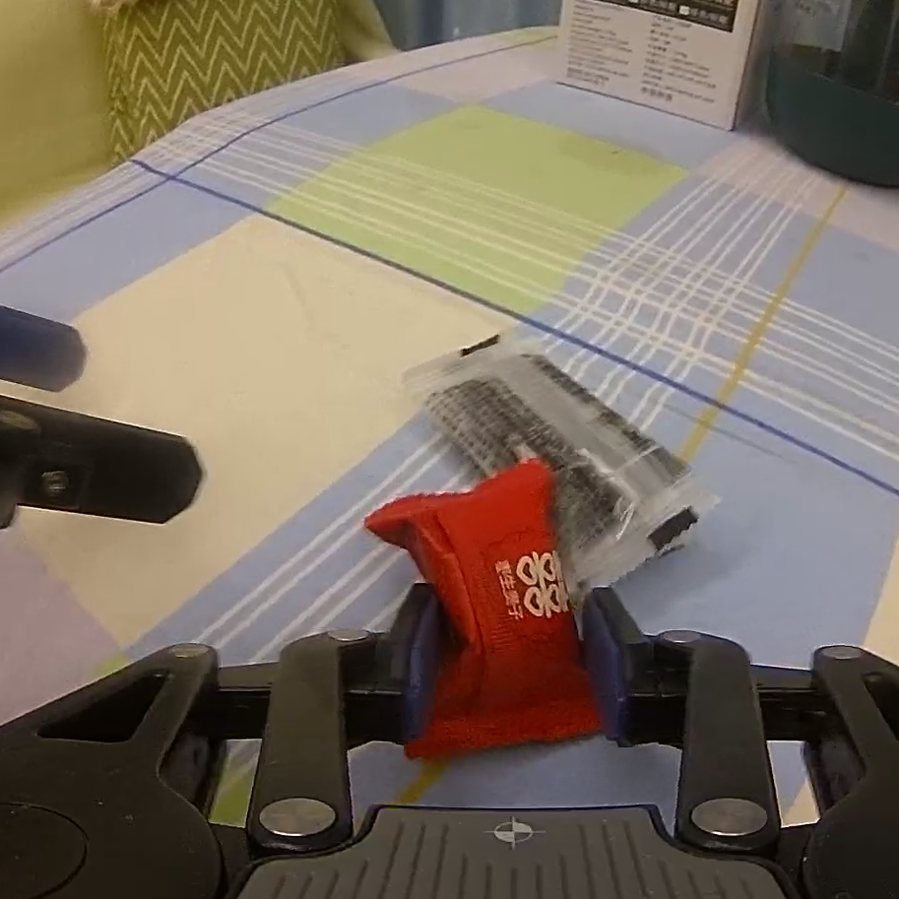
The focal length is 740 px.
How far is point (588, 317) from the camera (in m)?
0.266
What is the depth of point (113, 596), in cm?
16.8
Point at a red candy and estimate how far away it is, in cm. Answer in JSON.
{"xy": [511, 682], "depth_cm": 13.0}
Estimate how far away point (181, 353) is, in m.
0.240
